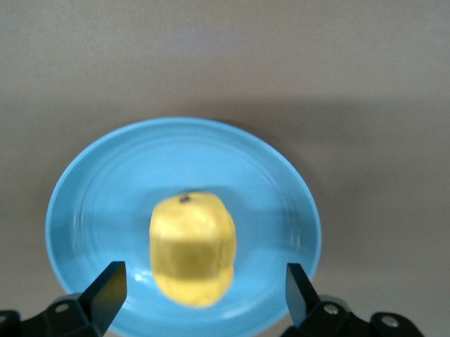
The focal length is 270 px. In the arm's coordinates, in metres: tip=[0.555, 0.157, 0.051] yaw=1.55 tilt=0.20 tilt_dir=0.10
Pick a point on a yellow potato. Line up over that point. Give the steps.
Yellow potato: at (193, 233)
Spot straight below the gripper: (209, 258)
Gap right in the picture ≈ -0.009 m
Gap up in the picture ≈ 0.018 m
Picture right, in the arm's axes = (cos(yaw), sin(yaw)) = (cos(1.55), sin(1.55)) = (0.021, 1.000)
Picture up, in the arm's axes = (-sin(yaw), cos(yaw)) = (-1.000, 0.021)
Move = gap right × picture right + gap up × picture up = -0.009 × (0.021, 1.000) + 0.018 × (-1.000, 0.021) = (-0.018, -0.009) m
Goal = tip + move = (0.555, 0.157) + (-0.018, -0.009) = (0.537, 0.148) m
Length of the move = √((-0.018)² + (-0.009)²) = 0.02012 m
Lined up before the move (within 0.02 m)? 0.02012 ≥ 0.02, so no
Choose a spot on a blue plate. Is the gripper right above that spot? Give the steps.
Blue plate: at (148, 161)
Spot straight below the gripper: (209, 258)
Gap right in the picture ≈ -0.042 m
Gap up in the picture ≈ 0.053 m
Picture right, in the arm's axes = (cos(yaw), sin(yaw)) = (cos(1.55), sin(1.55)) = (0.021, 1.000)
Picture up, in the arm's axes = (-sin(yaw), cos(yaw)) = (-1.000, 0.021)
Move = gap right × picture right + gap up × picture up = -0.042 × (0.021, 1.000) + 0.053 × (-1.000, 0.021) = (-0.054, -0.041) m
Goal = tip + move = (0.555, 0.157) + (-0.054, -0.041) = (0.501, 0.116) m
Length of the move = √((-0.054)² + (-0.041)²) = 0.068 m
Lined up (within 0.02 m)? 0.068 ≥ 0.02, so no
